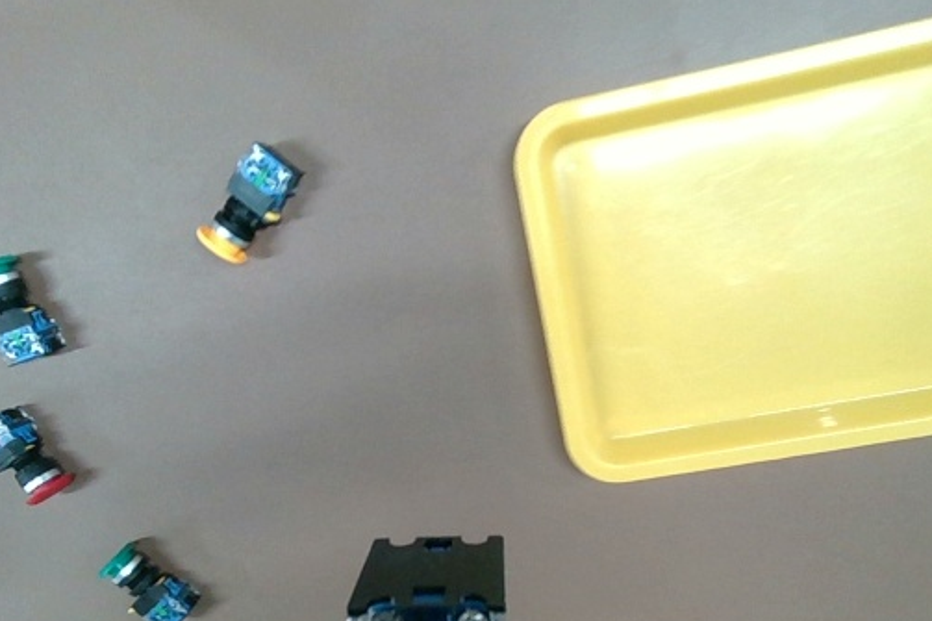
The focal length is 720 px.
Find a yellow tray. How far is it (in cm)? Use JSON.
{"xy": [801, 251], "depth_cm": 49.1}
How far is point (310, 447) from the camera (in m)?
0.572
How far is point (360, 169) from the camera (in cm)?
50.5
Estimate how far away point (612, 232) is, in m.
0.500
